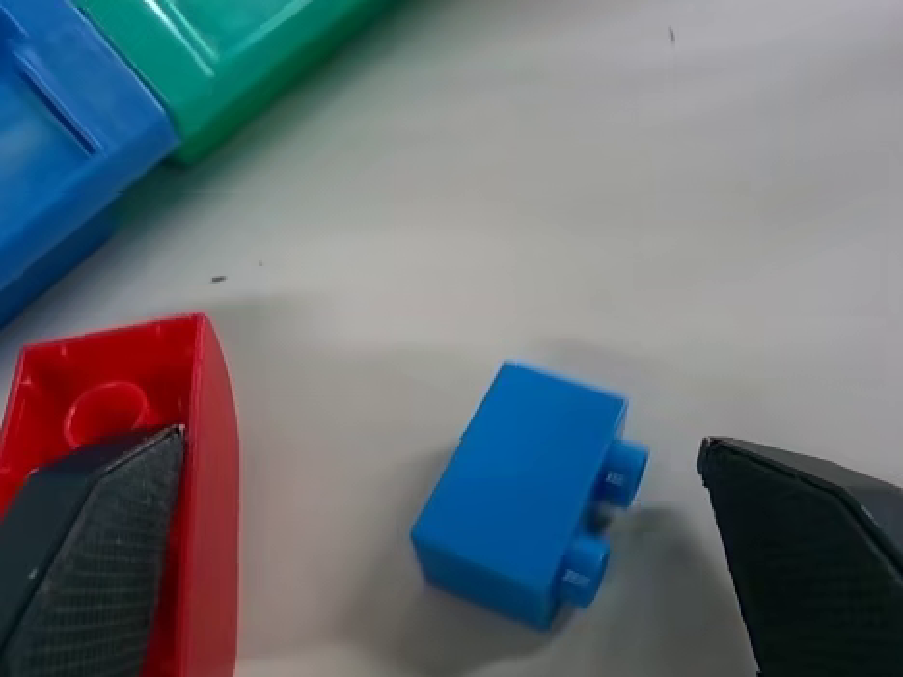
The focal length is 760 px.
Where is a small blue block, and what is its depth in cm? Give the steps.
Location: (523, 490)
Edge pixels: (485, 606), (579, 382)
Apparent size = √((579 - 485)² + (606 - 382)²) = 243 px
Real size ≈ 3.5 cm
Depth = focal length × real size / apparent size = 760 × 3.5 / 243 = 10.9 cm
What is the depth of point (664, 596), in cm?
10.6
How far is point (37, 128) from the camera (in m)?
0.142
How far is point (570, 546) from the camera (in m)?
0.101
